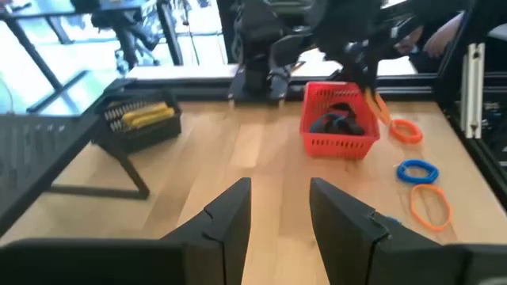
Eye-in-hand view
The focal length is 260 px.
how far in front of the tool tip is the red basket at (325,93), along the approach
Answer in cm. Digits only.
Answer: 39.1
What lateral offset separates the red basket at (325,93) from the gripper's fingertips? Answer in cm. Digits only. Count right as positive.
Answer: +11.9
